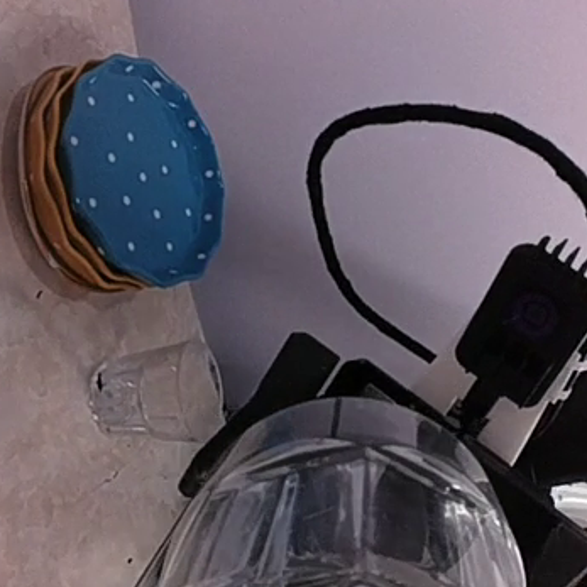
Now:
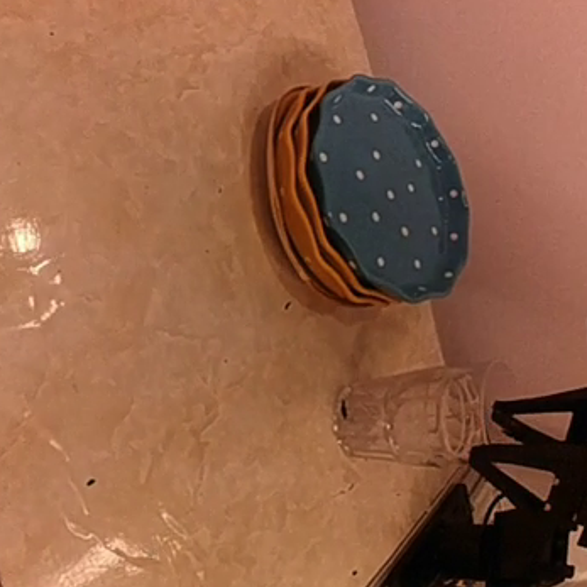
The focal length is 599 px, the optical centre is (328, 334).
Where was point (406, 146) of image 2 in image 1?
[162, 126]
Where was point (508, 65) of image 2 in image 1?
[276, 43]
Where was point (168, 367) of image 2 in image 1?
out of view
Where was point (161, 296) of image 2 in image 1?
out of view
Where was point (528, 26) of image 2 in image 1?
[300, 5]
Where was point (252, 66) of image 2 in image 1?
[11, 45]
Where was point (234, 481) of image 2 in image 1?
out of view
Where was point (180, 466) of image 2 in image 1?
out of view
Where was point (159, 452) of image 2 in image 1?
out of view
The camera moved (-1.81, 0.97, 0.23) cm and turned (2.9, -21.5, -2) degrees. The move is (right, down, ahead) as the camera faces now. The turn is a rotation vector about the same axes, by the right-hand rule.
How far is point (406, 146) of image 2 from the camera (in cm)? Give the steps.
In image 1: (162, 126)
Lens distortion: too large to triangulate
Depth ≈ 51.9 cm
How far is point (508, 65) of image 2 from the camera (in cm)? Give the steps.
In image 1: (276, 43)
Lens distortion: too large to triangulate
Depth ≈ 62.9 cm
